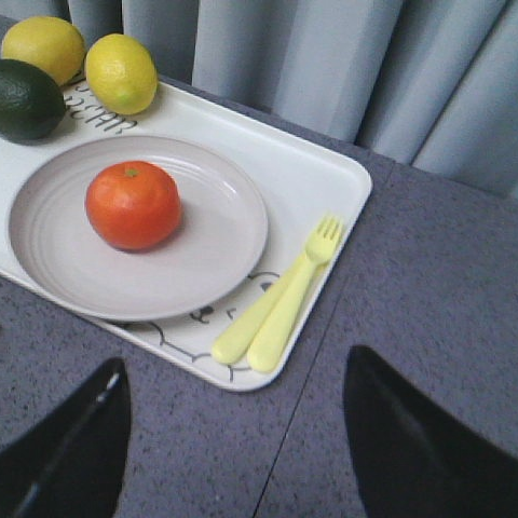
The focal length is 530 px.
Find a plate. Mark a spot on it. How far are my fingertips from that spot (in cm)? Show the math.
Where the fingertips would meet: pixel (243, 390), depth ≈ 11.7 cm
Plate: pixel (169, 280), depth ≈ 40.3 cm
Forward = object depth − fingertip depth = 40.3 − 11.7 = 28.6 cm
Right of the fingertips ≈ -5.4 cm
Down from the fingertips ≈ -0.7 cm
Straight-line distance = √(forward² + right² + down²) = √(28.6² + (-5.4)² + (-0.7)²) = 29.1 cm
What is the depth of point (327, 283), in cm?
41.8
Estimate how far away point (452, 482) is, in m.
0.07
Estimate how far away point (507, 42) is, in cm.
38.7
